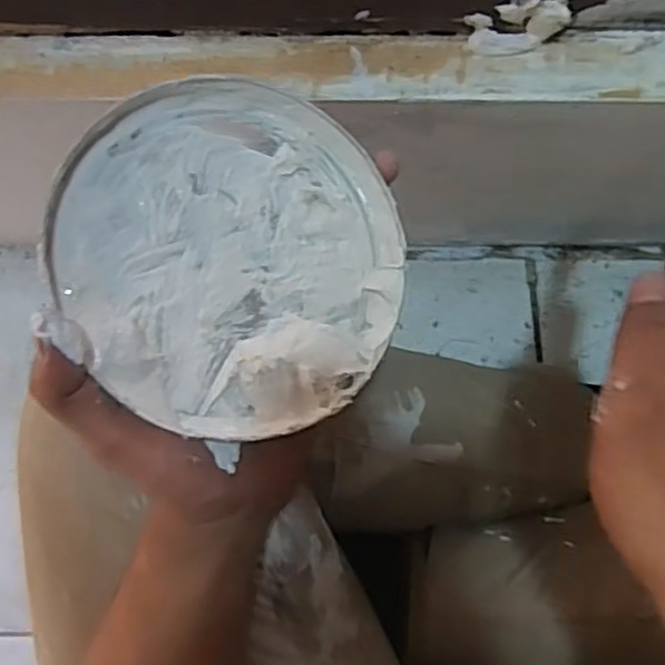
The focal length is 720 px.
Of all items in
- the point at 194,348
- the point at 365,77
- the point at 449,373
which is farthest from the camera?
the point at 449,373

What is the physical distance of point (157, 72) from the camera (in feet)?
1.09

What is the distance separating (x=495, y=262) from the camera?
0.67 m

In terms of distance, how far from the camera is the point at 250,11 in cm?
33.9

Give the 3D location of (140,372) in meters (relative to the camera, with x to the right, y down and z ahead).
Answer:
(-0.076, 0.015, 0.277)

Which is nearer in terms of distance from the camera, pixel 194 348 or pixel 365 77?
pixel 194 348

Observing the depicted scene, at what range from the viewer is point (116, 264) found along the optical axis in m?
0.29

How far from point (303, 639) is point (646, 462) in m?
0.23

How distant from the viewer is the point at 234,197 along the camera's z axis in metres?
0.31

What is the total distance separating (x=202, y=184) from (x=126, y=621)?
0.663 feet

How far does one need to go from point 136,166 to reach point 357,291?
11.0 centimetres

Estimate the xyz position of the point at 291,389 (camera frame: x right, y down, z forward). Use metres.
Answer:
(-0.019, 0.022, 0.298)

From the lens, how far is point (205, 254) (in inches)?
11.88

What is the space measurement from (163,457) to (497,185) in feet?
1.32

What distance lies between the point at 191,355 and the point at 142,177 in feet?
0.26

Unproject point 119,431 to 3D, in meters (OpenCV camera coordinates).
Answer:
(-0.083, 0.037, 0.272)

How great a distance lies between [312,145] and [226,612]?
8.58 inches

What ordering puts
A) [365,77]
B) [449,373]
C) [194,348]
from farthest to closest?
1. [449,373]
2. [365,77]
3. [194,348]

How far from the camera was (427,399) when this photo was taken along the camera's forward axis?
0.50m

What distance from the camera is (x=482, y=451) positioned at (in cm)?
50.8

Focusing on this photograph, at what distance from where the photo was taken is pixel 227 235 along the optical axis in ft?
1.00

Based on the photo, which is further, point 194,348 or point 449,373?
point 449,373
